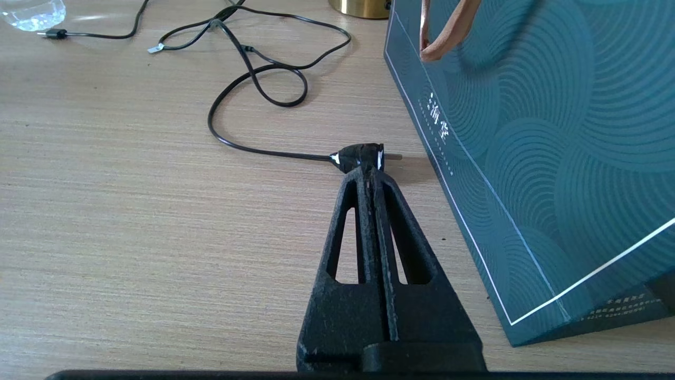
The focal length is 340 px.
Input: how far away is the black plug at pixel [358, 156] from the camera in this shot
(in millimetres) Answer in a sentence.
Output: The depth is 259 mm.
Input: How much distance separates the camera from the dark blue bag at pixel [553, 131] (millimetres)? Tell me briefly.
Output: Maybe 152 mm.
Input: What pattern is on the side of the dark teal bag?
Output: It has overlapping sets of curved, concentric lines.
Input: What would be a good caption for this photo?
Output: A black gripper reaches over a wooden table beside a loose cable and a dark teal bag.
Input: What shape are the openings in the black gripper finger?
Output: They are long and narrow, tapering toward the tip.
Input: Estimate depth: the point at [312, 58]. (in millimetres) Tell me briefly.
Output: Close to 382 mm.
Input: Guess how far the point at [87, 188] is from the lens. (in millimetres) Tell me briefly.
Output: Around 272 mm.
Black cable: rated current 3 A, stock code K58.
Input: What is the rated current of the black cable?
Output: 3 A
